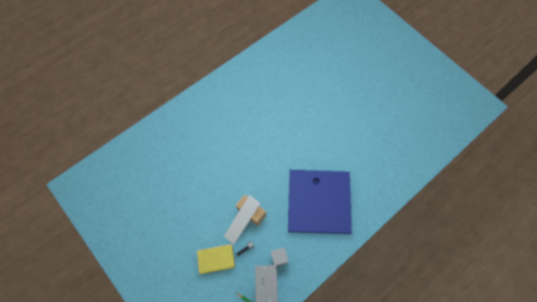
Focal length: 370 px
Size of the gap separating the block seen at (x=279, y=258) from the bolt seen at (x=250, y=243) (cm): 5.2
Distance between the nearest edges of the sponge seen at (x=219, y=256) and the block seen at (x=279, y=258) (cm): 11.2
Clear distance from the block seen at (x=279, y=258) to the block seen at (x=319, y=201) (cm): 5.5
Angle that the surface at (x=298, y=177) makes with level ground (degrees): 0
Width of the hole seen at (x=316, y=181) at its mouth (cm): 2.5
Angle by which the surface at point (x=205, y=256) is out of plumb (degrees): 90
